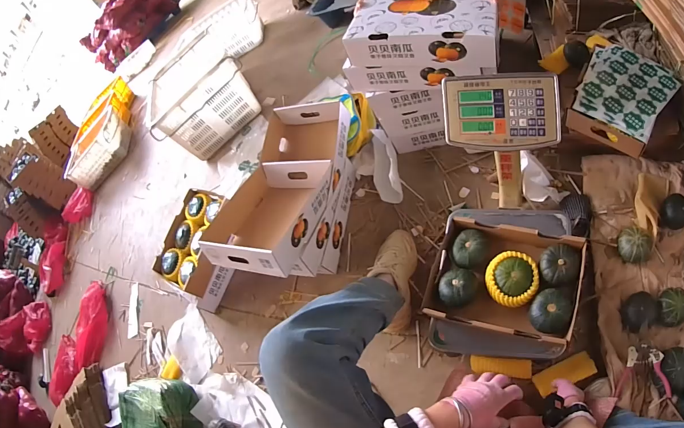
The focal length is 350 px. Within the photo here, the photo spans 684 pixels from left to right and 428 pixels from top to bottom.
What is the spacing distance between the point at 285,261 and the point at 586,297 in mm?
709

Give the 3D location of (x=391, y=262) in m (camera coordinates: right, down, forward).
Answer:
(0.117, 0.117, 0.823)

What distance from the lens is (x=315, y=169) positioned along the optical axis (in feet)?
3.353

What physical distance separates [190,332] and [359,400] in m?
0.837

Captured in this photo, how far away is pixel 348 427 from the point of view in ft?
1.478

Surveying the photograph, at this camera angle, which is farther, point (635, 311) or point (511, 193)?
point (511, 193)

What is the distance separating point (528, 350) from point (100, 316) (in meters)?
1.680

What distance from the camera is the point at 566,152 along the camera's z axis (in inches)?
31.80

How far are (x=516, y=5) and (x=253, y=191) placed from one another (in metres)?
1.090

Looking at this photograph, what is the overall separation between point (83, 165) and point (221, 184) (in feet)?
4.634

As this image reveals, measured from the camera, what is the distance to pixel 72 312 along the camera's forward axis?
1.481 metres

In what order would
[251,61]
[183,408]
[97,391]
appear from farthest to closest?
[251,61] > [97,391] > [183,408]

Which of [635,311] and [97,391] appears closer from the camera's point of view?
[635,311]

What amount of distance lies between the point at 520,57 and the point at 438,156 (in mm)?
470

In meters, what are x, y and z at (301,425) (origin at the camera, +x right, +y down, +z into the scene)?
(-0.066, 0.313, 0.449)

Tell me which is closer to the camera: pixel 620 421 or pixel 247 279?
pixel 620 421

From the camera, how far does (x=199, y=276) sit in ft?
3.361

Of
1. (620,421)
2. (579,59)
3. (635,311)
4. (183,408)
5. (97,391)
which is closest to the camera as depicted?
(620,421)

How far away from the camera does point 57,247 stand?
186.4 cm

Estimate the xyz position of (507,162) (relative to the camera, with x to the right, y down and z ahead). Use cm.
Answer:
(37.3, -11.3, 71.9)

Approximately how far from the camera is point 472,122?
0.623 meters

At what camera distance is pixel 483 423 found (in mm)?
386

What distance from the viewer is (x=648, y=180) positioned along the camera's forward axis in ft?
2.027
